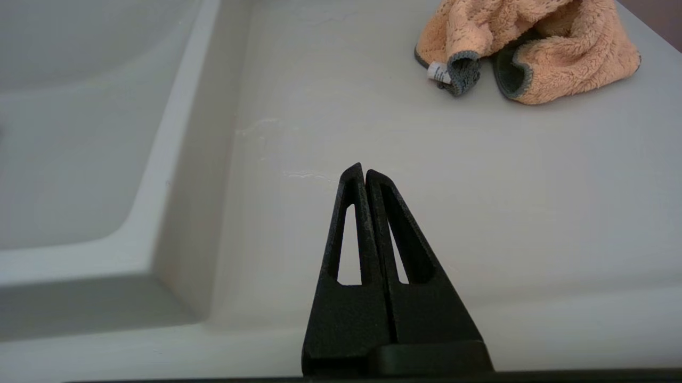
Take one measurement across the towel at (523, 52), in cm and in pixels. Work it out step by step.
Physical size ≈ 16.8 cm
Edges: (415, 52), (638, 52)
Size in pixels = 638 − 415 = 223 px
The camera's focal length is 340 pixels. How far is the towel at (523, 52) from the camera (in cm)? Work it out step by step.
Distance from the camera = focal length × physical size / size in pixels = 340 × 16.8 / 223 = 25.6 cm
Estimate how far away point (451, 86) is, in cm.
27.3
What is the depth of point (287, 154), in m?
0.248
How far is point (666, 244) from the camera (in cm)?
19.5
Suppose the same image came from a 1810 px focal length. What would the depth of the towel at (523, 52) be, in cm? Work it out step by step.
Distance from the camera = focal length × physical size / size in pixels = 1810 × 16.8 / 223 = 136.4 cm
